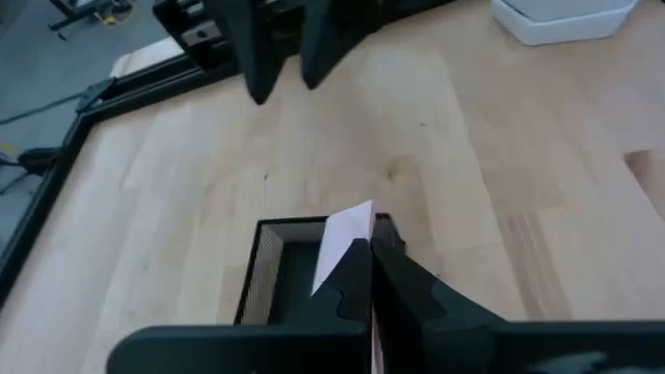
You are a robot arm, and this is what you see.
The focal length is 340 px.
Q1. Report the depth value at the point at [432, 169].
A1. about 0.285 m

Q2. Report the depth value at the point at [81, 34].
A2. about 3.476 m

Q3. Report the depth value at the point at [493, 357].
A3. about 0.037 m

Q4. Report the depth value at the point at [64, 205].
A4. about 0.447 m

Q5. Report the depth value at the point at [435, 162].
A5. about 0.288 m

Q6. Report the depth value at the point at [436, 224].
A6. about 0.259 m

